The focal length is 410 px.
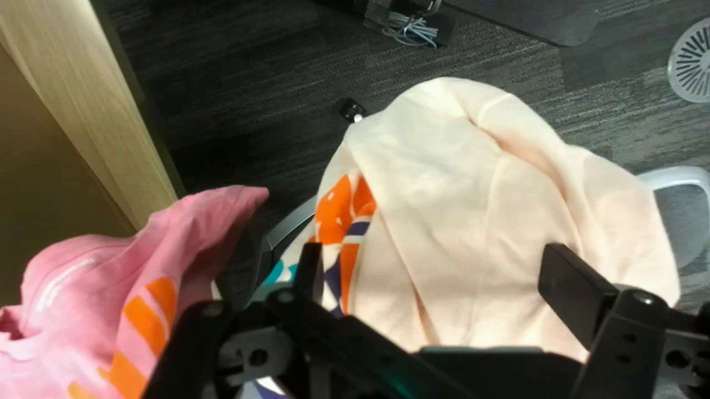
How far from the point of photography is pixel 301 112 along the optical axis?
123.6 cm

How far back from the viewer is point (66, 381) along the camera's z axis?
193 mm

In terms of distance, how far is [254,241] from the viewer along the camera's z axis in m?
1.378

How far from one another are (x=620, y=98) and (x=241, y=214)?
131.3 centimetres

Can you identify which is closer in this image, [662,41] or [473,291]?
[473,291]

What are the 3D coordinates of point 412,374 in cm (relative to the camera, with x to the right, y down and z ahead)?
(1.1, 3.3, 7.7)

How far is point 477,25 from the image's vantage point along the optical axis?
3.774ft

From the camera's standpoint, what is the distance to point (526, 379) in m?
0.087

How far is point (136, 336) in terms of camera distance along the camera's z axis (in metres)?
0.186

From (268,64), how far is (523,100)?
2.505 ft

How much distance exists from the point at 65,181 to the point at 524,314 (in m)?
0.522

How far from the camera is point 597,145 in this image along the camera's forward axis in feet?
4.096

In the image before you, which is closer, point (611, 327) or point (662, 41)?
point (611, 327)

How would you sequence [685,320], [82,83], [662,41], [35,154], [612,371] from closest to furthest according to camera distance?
[612,371], [685,320], [35,154], [82,83], [662,41]

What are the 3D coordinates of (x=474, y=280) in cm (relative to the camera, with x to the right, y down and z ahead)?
(4.9, 3.3, 17.1)

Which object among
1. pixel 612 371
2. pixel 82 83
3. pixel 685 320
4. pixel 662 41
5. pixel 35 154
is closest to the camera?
pixel 612 371

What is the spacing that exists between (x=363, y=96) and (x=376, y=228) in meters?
1.077

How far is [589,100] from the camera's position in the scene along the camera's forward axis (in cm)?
120.9

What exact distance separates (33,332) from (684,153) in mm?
1586

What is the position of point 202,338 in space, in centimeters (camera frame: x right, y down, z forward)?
(-3.6, 3.2, 9.6)

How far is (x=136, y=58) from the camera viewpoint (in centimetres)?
119.6

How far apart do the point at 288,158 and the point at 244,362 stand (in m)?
1.199

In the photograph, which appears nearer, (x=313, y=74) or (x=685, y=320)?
(x=685, y=320)
